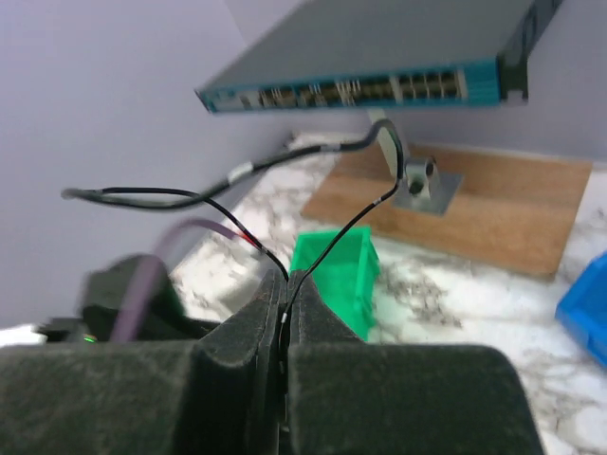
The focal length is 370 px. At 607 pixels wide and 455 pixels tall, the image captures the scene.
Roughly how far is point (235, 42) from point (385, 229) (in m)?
0.550

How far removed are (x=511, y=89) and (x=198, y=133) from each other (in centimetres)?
66.6

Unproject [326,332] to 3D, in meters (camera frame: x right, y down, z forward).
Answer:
(0.005, 0.023, 0.083)

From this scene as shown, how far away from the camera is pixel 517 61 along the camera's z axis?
27.8cm

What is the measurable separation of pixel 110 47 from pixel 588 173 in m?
0.813

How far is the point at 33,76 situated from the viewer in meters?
0.586

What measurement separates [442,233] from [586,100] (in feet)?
0.892

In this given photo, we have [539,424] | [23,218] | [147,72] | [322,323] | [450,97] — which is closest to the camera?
[322,323]

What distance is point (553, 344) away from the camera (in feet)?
1.427

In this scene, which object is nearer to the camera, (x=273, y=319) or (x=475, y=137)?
(x=273, y=319)

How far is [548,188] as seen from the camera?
56.0 centimetres

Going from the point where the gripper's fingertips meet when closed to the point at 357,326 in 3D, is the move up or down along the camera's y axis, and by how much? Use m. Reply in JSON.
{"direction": "down", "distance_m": 0.106}

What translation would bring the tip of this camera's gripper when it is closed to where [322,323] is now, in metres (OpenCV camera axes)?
(0.010, 0.003, -0.061)

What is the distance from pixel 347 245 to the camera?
0.587 m

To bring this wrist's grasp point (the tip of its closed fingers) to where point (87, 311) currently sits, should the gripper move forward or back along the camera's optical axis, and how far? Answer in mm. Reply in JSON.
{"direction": "forward", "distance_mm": 119}

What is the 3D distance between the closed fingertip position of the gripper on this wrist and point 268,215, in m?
0.650

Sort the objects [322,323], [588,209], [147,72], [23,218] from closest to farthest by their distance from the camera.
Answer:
[322,323] < [588,209] < [23,218] < [147,72]

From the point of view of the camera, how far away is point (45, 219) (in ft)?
2.106

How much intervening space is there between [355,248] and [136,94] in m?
0.507

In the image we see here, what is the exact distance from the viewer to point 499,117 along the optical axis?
61.9cm

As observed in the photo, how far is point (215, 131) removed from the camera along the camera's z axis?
33.32 inches

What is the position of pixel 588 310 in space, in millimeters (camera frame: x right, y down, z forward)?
(317, 91, 412)

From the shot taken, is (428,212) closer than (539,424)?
No

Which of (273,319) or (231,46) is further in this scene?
(231,46)

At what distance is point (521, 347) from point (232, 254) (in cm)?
52.2

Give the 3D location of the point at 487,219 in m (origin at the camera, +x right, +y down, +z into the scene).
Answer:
(0.277, -0.015, 0.567)

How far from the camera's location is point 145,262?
29.7 cm
